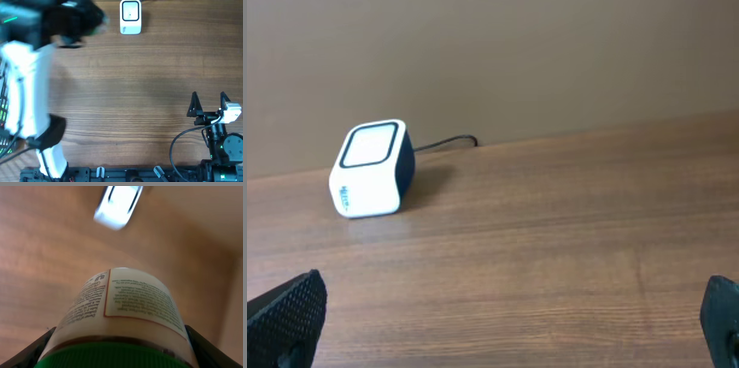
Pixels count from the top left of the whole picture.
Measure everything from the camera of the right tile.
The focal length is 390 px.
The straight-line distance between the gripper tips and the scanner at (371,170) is 43.2 cm.
